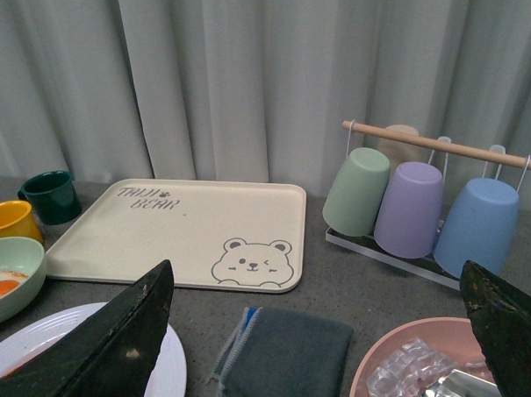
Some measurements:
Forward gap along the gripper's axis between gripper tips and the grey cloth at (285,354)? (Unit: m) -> 0.155 m
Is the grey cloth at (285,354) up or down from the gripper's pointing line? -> down
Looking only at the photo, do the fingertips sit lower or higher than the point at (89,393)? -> higher
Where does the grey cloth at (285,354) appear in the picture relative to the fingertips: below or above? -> below
